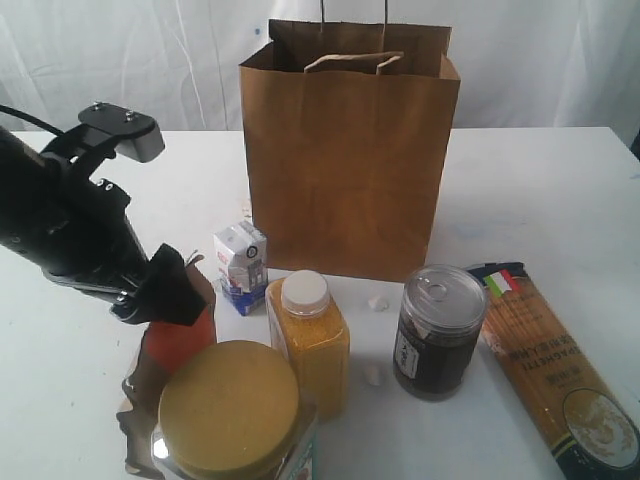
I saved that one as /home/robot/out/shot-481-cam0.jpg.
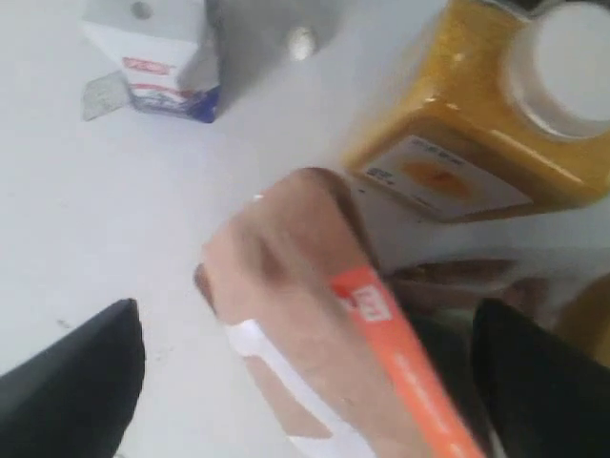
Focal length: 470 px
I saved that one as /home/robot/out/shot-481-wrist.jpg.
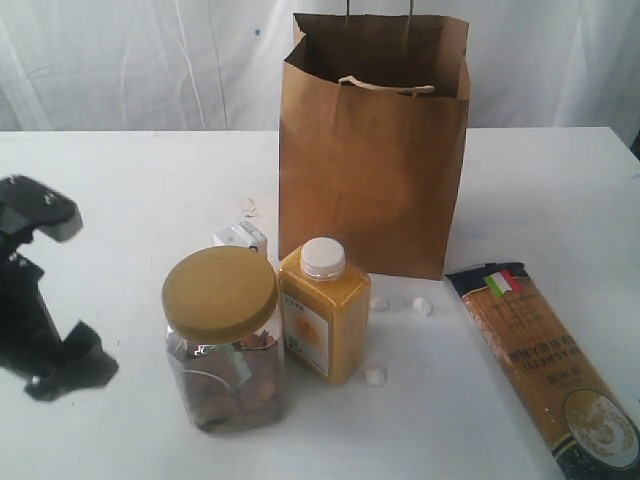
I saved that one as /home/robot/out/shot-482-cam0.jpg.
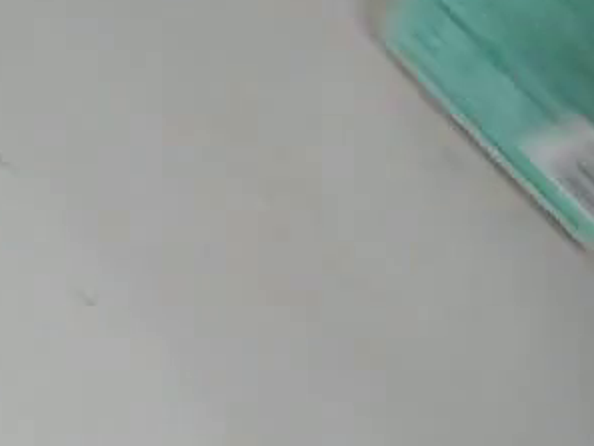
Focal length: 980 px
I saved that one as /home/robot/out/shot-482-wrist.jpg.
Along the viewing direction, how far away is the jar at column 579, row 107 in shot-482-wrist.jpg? 17.0 centimetres.
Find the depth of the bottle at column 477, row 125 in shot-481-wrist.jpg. 17.1 centimetres.
